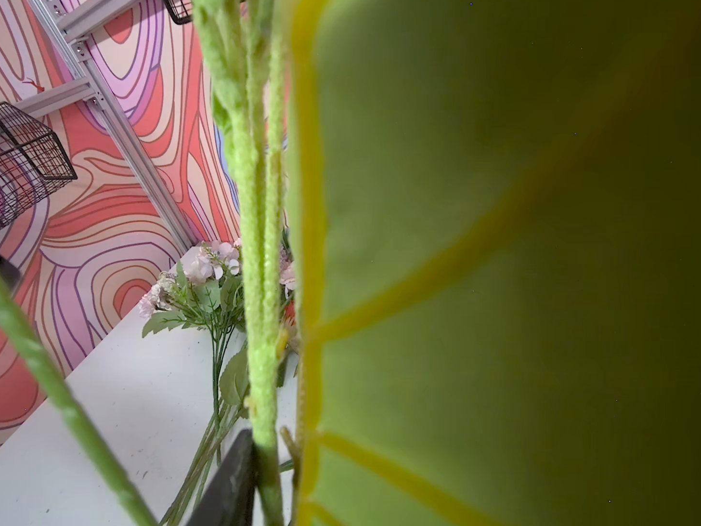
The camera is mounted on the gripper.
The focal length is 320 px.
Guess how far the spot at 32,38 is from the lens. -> about 0.491 meters
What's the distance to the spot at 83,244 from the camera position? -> about 0.582 meters
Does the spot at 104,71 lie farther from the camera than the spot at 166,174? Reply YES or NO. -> NO
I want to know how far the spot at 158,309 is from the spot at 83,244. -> about 0.317 meters
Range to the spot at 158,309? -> about 0.433 meters
